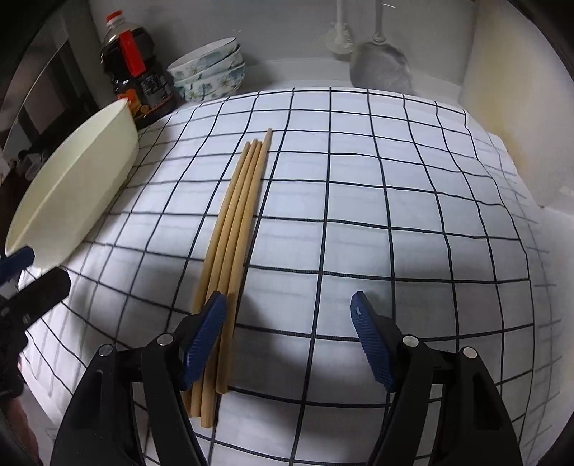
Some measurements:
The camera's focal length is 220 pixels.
Point <224, 79> from point <155, 165>, distance? Report lengths in mm.
155
Point <337, 201> from point <281, 317>, distance? Report lengths in mm.
91
Point <323, 385> from point <239, 79>, distance? Report lengths in mm.
371
In this picture, how far from the camera is point <224, 79>? Report lengths in mm.
235
Looking at this photo, what's the depth of point <281, 317>? Report lengths in mm.
122
I'd like the distance from the camera to point <155, 165>. Report lengths in mm.
214
Depth ordering question: point <464, 201> in front of point <323, 385> relative to the camera? (Y/N)
N.
